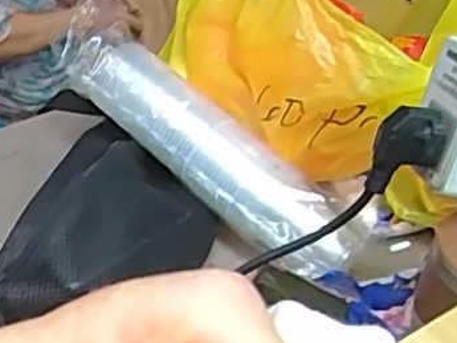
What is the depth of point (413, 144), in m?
0.473
